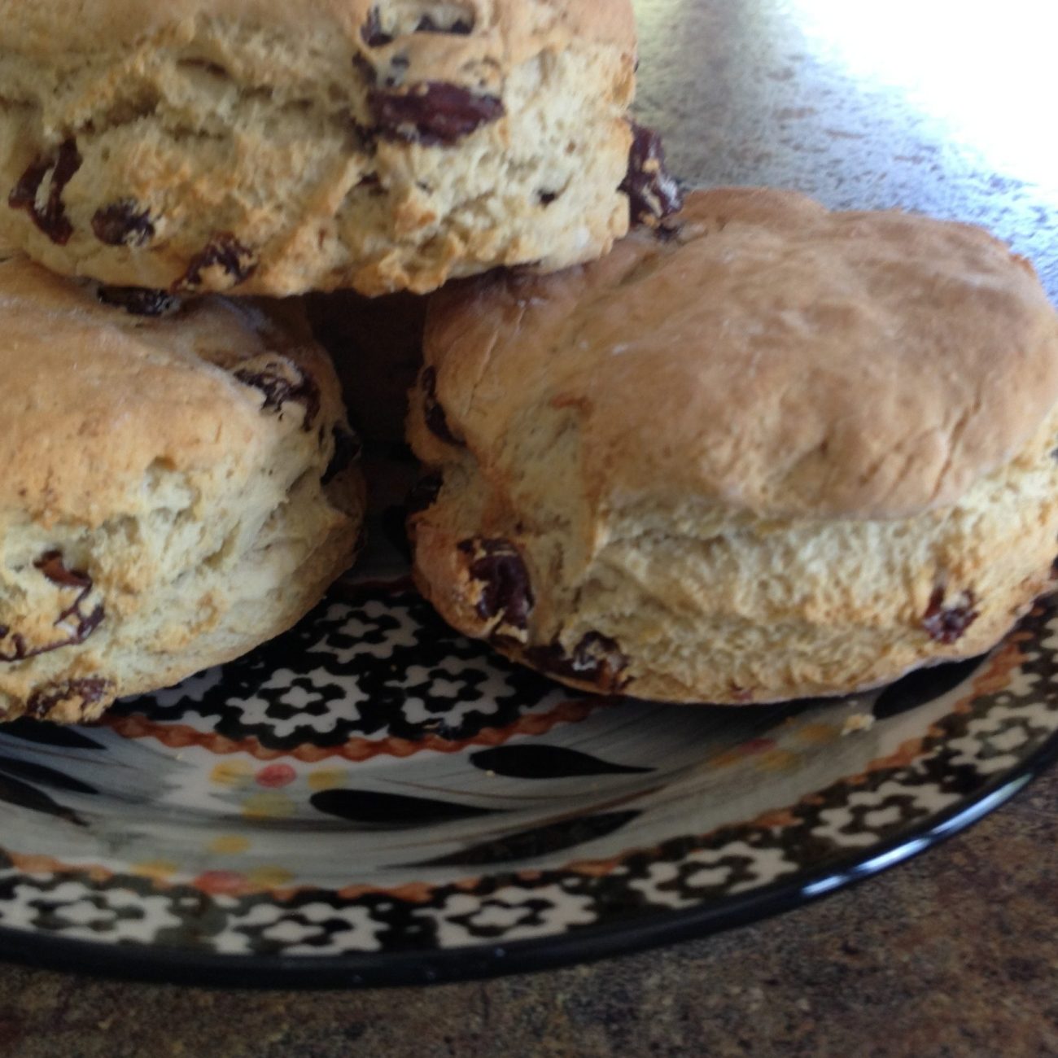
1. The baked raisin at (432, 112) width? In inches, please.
0.3 inches
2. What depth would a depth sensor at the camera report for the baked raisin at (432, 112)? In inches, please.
7.2 inches
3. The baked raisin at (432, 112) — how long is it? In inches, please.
0.6 inches
